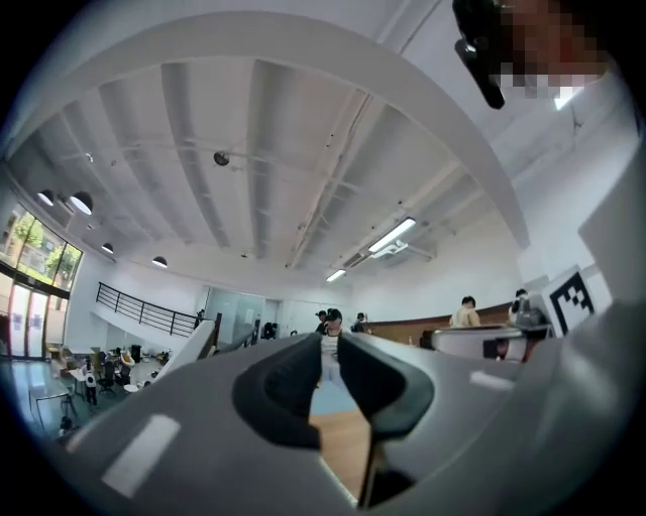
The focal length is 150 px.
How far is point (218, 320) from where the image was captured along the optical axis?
4.106 metres

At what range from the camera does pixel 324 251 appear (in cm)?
454.7

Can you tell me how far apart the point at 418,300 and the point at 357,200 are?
2780mm

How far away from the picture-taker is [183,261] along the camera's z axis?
14.178 ft

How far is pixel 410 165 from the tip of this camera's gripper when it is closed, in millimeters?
2660

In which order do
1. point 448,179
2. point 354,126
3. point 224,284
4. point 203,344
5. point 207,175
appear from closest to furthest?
1. point 354,126
2. point 448,179
3. point 207,175
4. point 203,344
5. point 224,284

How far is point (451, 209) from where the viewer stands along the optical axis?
7.483 ft

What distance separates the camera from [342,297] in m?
6.005

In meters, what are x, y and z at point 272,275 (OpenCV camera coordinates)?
(-1.963, 0.687, 5.418)

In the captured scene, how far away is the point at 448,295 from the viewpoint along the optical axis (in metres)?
2.594

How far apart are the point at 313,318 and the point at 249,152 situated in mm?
5338

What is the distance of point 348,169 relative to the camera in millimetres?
2165

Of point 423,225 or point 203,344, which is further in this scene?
point 203,344

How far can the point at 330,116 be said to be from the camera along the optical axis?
1.506 meters

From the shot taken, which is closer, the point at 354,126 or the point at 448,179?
the point at 354,126

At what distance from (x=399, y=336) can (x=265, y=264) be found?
16.235 feet

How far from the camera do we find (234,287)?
15.854 feet

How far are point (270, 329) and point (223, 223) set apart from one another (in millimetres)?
4614

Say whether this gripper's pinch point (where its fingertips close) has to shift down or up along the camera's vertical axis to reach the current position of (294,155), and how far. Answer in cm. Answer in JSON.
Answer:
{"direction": "up", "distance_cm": 161.5}

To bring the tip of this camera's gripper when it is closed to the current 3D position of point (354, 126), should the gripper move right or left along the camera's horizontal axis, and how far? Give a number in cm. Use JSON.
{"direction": "right", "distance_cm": 33.6}

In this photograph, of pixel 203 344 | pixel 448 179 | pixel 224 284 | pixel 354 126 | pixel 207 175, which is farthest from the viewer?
pixel 224 284

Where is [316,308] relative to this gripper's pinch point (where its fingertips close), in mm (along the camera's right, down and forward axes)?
(-343, 1915, 5473)

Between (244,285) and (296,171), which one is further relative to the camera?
(244,285)

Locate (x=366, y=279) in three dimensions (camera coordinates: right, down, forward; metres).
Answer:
(1.535, 0.838, 5.480)

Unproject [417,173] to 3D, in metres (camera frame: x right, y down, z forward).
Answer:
(1.460, -1.327, 2.028)

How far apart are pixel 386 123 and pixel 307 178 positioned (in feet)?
4.911

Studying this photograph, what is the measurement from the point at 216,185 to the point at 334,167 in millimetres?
2505
